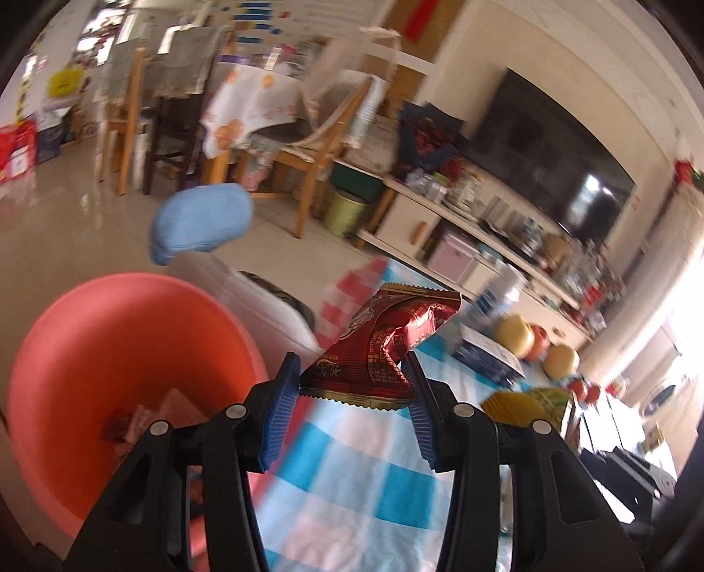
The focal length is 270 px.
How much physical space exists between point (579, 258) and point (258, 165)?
80.36 inches

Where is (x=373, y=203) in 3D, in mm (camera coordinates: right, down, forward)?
(111, -494, 1462)

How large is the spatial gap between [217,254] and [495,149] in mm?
1582

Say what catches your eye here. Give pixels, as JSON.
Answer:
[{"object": "round coral-pink plastic basin", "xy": [88, 352]}]

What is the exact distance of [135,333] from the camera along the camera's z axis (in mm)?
192

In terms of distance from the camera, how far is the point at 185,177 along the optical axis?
1.045 meters

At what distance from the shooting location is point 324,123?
1034 millimetres

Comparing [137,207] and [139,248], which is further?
[137,207]

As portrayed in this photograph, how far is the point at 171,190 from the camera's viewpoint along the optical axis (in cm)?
124.1

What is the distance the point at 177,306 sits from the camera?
0.658 ft

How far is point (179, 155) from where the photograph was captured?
111.2 cm

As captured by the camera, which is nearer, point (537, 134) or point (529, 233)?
point (537, 134)

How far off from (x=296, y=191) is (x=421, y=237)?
922 millimetres

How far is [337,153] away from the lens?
4.614 feet

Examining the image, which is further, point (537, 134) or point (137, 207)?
point (537, 134)

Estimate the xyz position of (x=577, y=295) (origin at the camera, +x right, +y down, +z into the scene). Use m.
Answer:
(1.428, 0.027, 1.290)

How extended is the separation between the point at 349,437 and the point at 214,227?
43.5 centimetres

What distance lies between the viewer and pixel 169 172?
1.309 metres
